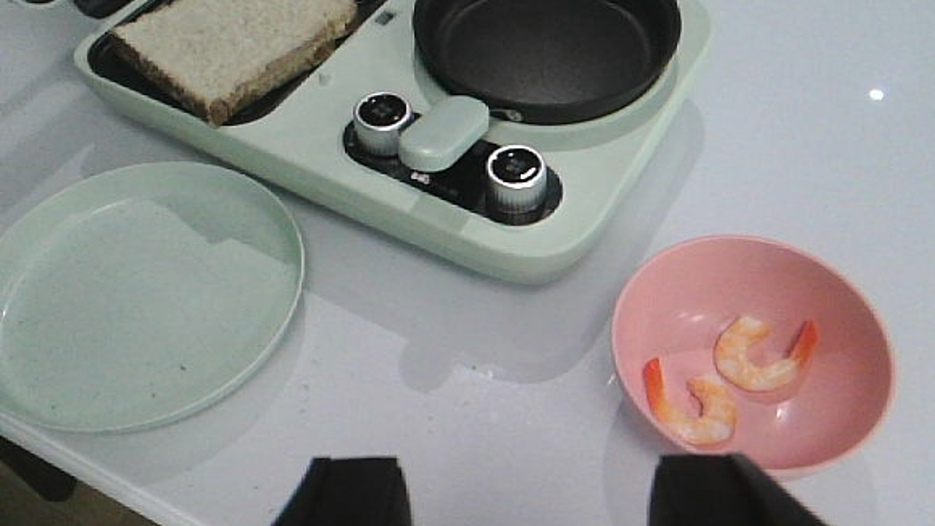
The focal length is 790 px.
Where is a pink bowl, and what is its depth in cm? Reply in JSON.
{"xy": [674, 305], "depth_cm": 42.9}
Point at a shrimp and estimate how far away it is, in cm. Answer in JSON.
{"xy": [714, 426], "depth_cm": 40.9}
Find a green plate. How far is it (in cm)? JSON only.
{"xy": [152, 279], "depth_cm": 46.9}
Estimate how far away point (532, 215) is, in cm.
42.5
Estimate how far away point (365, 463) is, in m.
0.117
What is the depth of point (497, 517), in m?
0.396
